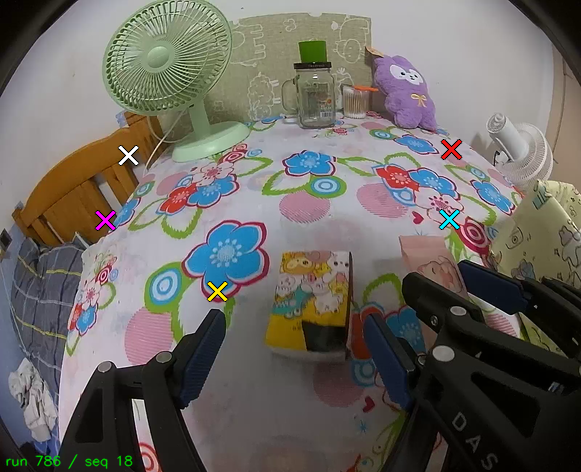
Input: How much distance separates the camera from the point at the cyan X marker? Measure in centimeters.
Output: 20.0 cm.
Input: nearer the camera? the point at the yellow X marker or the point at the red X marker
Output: The point at the yellow X marker.
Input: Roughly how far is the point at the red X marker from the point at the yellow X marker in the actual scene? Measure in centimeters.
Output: 45.9 cm.
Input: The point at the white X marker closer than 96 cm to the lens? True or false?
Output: True.
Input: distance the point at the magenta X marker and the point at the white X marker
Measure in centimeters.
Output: 28.8 cm.
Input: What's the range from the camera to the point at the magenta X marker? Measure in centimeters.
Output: 56.6 cm.
